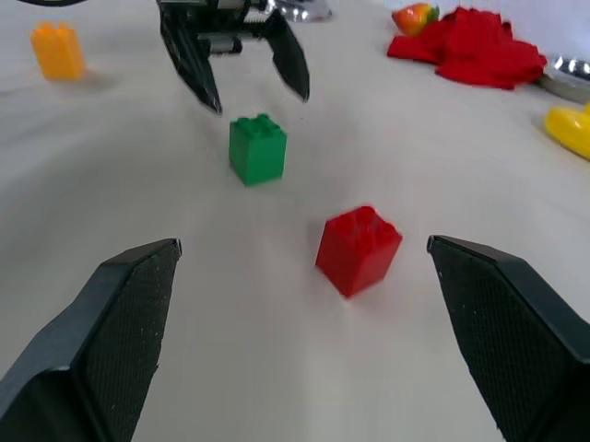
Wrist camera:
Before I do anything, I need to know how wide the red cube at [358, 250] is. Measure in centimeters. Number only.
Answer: 4.8
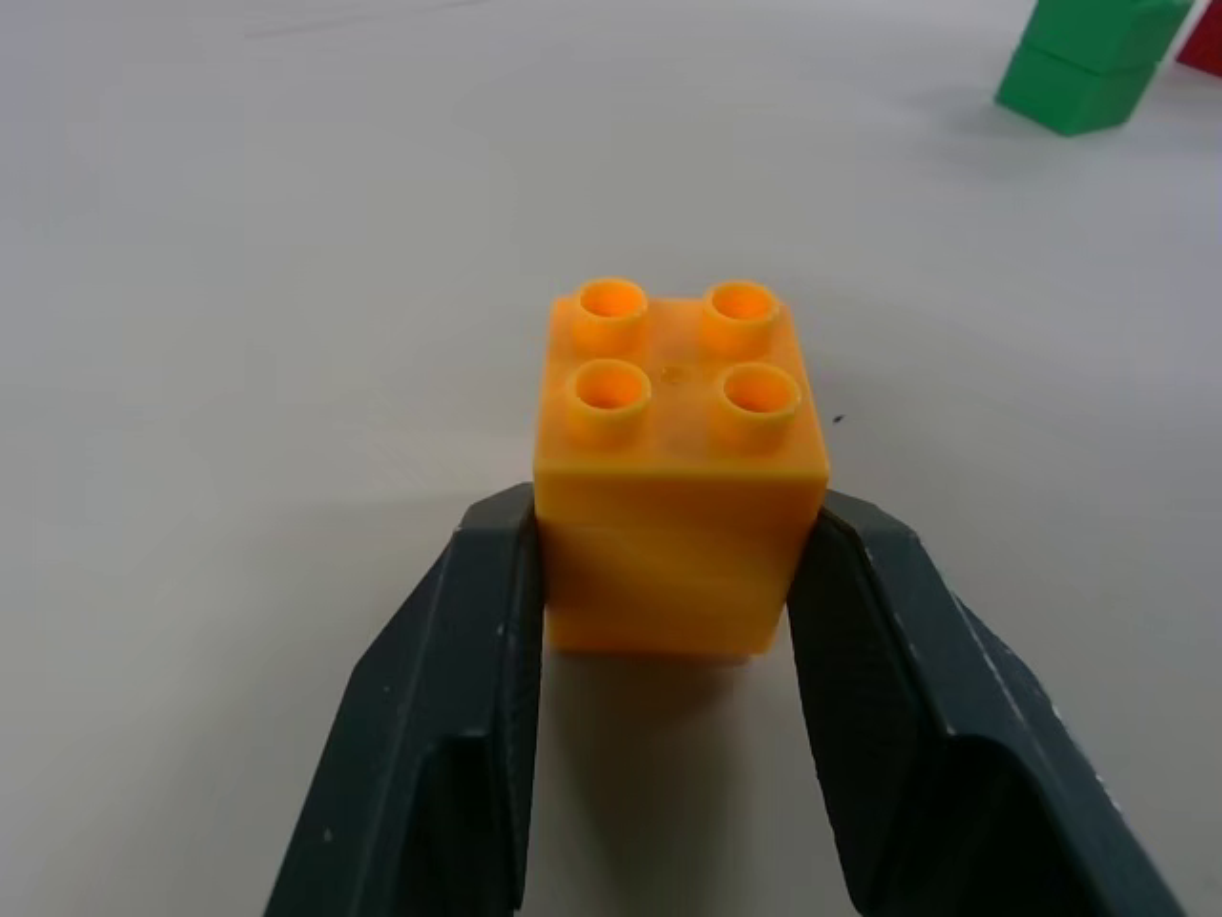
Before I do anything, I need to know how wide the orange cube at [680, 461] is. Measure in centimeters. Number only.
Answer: 3.1
